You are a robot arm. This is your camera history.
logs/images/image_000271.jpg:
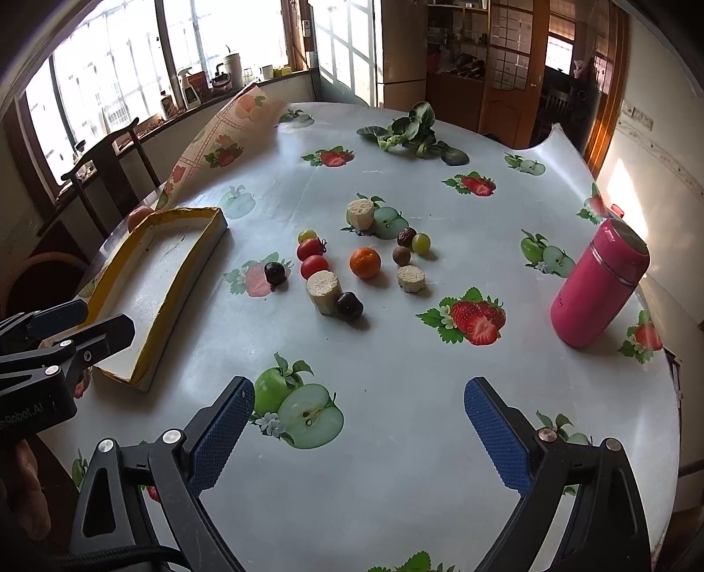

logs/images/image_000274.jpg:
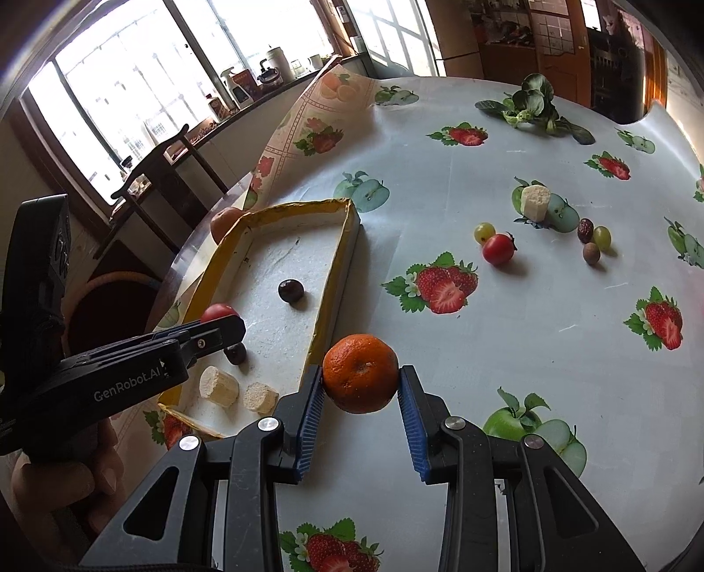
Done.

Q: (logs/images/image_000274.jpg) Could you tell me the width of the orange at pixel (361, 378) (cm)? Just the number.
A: 3.3
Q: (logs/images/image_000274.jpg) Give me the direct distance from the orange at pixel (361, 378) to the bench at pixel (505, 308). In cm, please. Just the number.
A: 17.4
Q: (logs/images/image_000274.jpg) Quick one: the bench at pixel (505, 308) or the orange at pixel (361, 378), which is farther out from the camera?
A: bench
